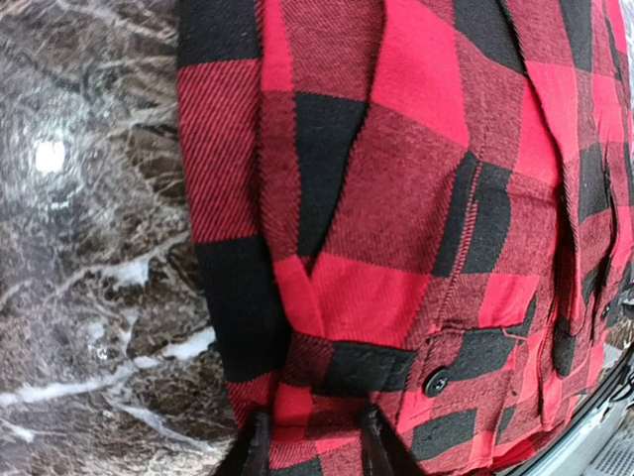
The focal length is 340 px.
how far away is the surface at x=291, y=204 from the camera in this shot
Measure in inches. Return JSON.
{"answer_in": 2.9}
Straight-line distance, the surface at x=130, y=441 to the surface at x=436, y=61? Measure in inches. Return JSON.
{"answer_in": 5.5}
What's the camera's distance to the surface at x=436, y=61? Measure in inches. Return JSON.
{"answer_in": 3.0}
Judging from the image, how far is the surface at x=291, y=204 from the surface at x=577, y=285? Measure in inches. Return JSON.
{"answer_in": 5.3}
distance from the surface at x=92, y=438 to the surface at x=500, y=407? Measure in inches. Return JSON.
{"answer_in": 6.7}
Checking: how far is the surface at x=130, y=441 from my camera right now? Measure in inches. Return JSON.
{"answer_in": 3.2}
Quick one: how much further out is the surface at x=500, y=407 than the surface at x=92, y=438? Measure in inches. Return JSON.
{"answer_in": 2.2}
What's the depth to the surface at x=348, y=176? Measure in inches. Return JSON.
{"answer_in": 3.0}
